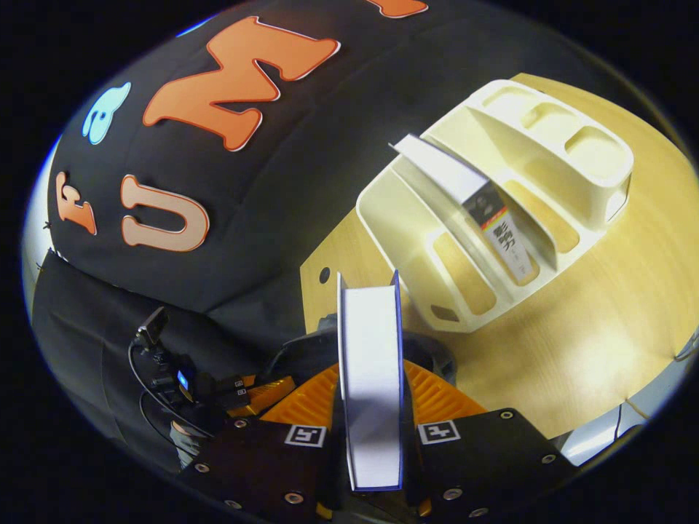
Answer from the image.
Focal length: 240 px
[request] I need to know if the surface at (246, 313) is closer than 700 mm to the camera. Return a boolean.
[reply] False
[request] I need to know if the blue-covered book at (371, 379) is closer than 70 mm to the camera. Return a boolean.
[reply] False
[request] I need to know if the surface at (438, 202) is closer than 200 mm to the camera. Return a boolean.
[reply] False
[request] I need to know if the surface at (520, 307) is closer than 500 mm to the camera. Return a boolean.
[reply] True
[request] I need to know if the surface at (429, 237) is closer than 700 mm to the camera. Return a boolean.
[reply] True
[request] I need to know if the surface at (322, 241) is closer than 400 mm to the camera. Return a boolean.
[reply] False
